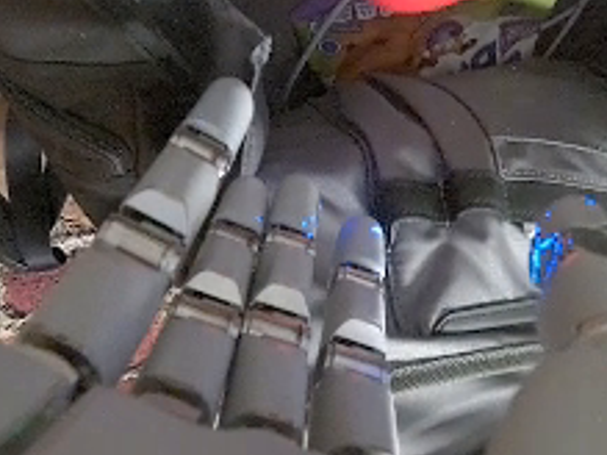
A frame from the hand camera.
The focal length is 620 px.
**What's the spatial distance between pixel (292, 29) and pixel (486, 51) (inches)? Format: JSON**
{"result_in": 4.8}

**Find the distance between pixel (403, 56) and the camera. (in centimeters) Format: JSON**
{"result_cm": 34.6}

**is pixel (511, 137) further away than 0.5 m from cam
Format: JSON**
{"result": false}

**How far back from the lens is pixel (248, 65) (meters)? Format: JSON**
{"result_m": 0.229}

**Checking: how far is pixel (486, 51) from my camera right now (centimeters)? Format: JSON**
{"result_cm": 35.6}

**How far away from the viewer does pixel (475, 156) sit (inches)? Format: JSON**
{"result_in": 9.8}

